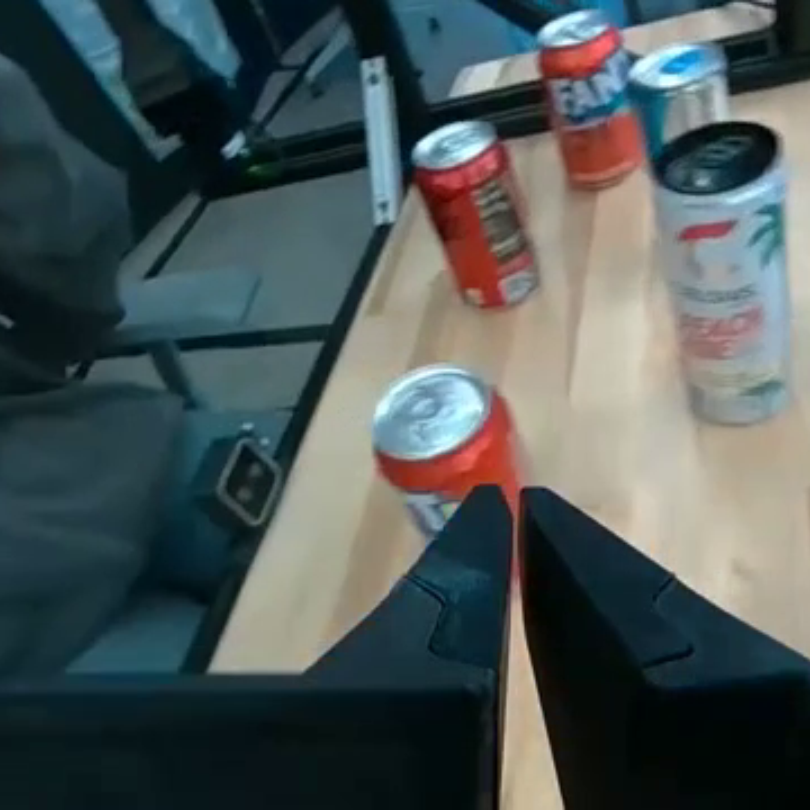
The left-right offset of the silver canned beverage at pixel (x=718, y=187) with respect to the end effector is 9.8 cm right.
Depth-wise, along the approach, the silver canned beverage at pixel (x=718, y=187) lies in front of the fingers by 22.3 cm.
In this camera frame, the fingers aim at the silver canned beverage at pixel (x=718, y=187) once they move up.
